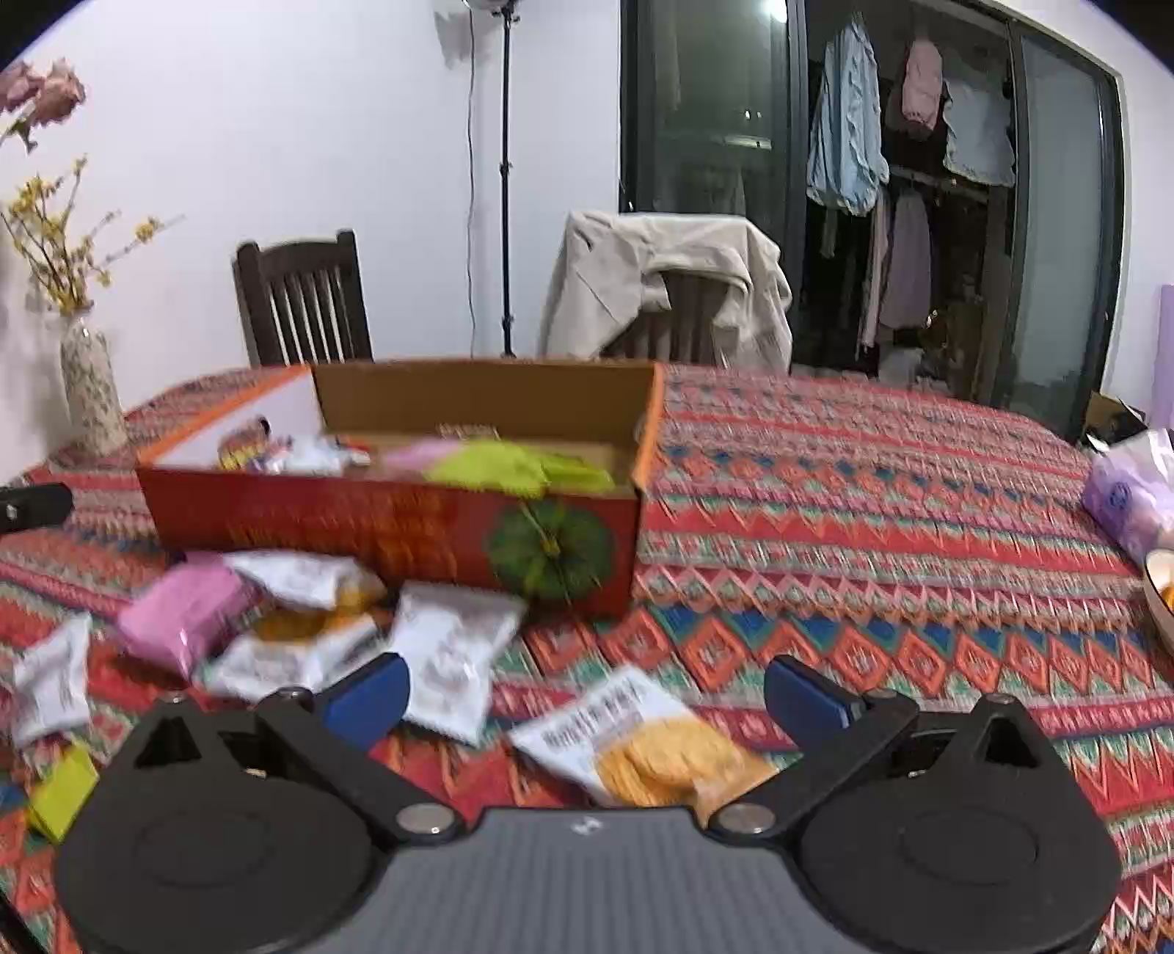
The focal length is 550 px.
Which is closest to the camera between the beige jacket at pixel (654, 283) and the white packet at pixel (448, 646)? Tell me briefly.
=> The closer one is the white packet.
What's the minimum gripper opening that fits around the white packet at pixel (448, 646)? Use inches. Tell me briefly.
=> 1.8 inches, roughly.
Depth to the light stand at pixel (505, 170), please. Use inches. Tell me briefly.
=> 60.4 inches or so.
